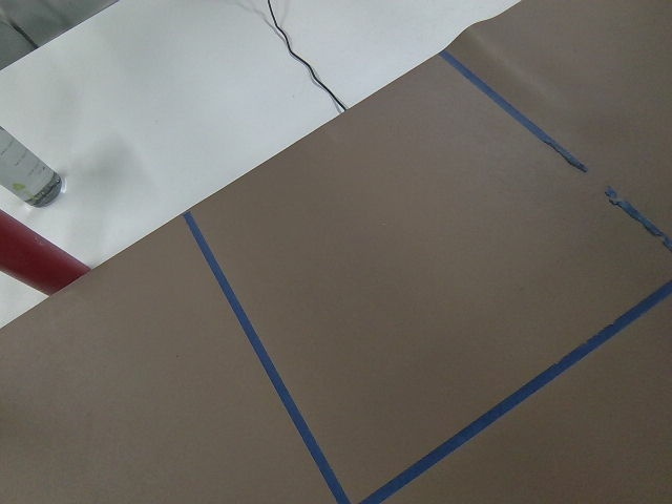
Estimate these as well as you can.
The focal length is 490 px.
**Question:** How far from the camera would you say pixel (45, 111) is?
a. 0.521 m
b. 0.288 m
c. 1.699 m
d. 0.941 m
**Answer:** d. 0.941 m

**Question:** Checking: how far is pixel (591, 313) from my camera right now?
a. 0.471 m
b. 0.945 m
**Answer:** a. 0.471 m

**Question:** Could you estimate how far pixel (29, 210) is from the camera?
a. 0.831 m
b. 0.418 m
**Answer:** a. 0.831 m

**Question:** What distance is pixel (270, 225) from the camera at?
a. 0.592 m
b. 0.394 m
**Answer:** a. 0.592 m

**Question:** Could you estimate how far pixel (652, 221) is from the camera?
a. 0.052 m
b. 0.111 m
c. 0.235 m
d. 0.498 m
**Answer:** d. 0.498 m

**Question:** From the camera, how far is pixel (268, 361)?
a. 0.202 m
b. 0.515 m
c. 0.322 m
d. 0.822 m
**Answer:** b. 0.515 m

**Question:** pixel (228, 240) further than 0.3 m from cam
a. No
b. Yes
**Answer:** b. Yes

